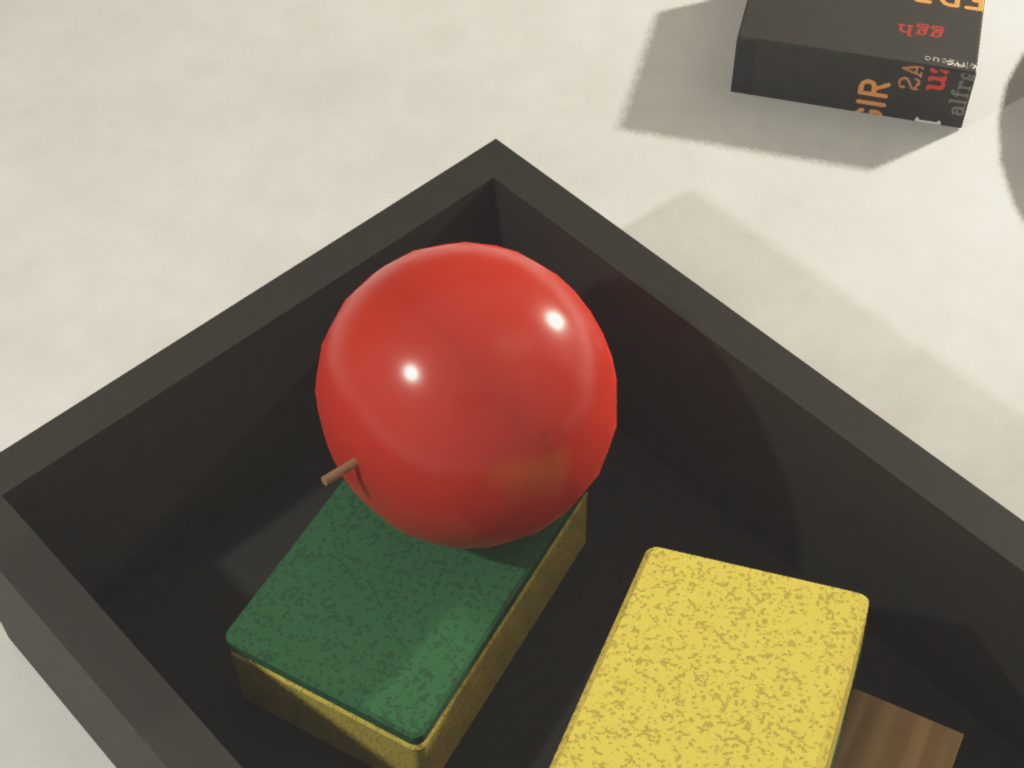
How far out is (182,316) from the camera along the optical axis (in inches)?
21.68

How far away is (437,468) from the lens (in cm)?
38.8

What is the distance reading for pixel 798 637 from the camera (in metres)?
0.383

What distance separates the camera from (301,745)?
1.454ft

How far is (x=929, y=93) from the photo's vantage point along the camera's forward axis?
0.598 metres

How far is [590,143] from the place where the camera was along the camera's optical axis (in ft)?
1.984

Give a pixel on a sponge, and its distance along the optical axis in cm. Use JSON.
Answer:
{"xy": [393, 630], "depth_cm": 42.6}

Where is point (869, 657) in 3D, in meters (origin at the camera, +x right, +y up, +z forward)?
(0.105, -0.080, 0.459)

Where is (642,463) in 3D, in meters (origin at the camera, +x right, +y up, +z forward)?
(0.042, -0.026, 0.504)

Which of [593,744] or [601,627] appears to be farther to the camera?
[601,627]

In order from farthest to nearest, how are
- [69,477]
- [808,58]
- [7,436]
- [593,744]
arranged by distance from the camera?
[808,58]
[7,436]
[69,477]
[593,744]

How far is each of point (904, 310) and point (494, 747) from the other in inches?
8.62

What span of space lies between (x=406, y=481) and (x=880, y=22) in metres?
0.316

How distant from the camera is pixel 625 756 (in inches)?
13.94

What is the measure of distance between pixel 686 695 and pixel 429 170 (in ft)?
0.933

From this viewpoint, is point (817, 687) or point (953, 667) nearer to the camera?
point (817, 687)

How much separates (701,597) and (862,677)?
8.6 centimetres

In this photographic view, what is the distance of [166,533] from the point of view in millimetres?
473
